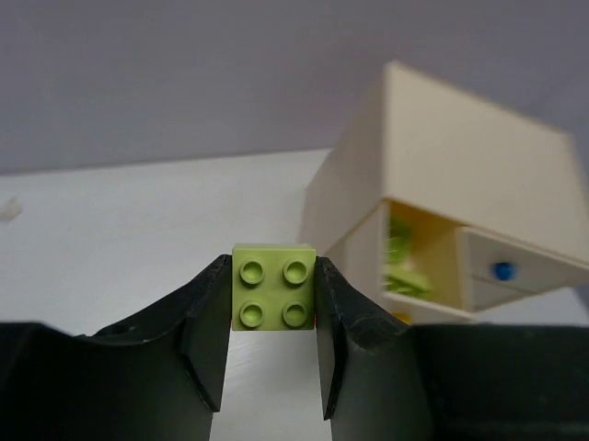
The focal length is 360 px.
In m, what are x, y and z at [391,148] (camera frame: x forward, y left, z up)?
(0.308, -0.089, 0.065)

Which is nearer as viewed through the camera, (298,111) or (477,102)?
(477,102)

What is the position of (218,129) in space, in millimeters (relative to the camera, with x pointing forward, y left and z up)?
(489, 94, 129)

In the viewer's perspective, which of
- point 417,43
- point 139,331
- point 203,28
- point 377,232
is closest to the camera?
point 139,331

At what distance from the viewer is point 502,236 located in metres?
0.303

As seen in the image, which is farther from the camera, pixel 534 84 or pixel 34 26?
pixel 534 84

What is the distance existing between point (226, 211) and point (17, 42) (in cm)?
28.3

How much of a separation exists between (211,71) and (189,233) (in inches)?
7.96

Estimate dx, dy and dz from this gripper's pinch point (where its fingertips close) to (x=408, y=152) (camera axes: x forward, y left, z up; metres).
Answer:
(0.164, -0.110, 0.079)

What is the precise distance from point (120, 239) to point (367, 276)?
0.315 meters

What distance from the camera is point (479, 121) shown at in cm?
36.6

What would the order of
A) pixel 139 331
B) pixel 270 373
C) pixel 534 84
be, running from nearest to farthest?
1. pixel 139 331
2. pixel 270 373
3. pixel 534 84

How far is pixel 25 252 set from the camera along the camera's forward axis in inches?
15.96

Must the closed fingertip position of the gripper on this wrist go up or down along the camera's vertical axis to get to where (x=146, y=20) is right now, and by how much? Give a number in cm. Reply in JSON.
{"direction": "up", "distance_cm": 20.4}

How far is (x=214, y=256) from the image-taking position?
0.470m

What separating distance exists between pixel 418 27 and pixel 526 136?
7.25 inches

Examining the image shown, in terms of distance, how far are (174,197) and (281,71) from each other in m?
0.215

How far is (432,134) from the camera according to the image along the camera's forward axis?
334mm

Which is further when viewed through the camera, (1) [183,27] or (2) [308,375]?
(2) [308,375]

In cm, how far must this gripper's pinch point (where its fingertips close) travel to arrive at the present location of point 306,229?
34.5

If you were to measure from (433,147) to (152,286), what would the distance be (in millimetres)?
344

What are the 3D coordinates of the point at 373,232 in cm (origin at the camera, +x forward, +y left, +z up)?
(28.9, -6.8, -0.7)

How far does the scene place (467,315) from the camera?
0.260 metres

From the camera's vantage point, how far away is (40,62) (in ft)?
1.088

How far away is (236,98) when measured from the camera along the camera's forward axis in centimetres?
45.1

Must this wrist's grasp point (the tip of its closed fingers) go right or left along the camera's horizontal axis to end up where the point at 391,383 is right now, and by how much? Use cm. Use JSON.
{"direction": "right", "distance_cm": 1.9}

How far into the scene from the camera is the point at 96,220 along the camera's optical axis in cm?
44.4
